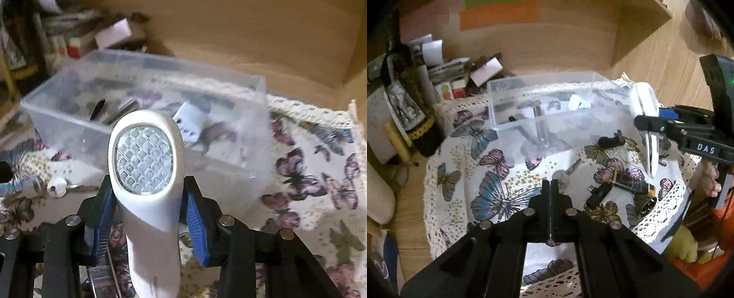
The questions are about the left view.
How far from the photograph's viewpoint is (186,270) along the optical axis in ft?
0.51

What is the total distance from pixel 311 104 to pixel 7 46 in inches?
21.23

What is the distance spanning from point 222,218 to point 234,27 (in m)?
0.35

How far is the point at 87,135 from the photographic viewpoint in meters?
0.17

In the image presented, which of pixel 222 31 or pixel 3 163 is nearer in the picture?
pixel 3 163

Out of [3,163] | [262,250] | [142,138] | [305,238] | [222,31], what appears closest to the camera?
[262,250]

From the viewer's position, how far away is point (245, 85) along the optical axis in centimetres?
25.3

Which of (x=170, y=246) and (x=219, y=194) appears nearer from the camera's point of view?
(x=170, y=246)

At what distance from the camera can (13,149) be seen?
0.694ft

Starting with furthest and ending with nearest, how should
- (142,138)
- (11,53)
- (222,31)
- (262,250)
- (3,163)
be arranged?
1. (222,31)
2. (11,53)
3. (3,163)
4. (142,138)
5. (262,250)

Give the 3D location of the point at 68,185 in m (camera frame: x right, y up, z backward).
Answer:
(-0.122, -0.041, -0.194)

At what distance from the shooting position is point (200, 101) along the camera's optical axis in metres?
0.31

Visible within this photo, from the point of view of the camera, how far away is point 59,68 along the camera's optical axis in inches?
12.53

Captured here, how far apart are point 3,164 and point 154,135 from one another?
16.0 cm

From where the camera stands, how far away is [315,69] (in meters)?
0.32

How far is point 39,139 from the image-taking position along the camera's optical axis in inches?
9.08

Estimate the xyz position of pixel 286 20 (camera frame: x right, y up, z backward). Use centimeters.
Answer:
(19.5, 21.6, -28.0)

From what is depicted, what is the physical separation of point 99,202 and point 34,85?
338mm

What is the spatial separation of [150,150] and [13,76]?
0.36 metres

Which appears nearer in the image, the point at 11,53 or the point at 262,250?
the point at 262,250

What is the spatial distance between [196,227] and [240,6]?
35.7 cm

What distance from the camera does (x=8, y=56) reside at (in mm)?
229

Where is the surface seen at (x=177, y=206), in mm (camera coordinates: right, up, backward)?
(-3, -29, -102)
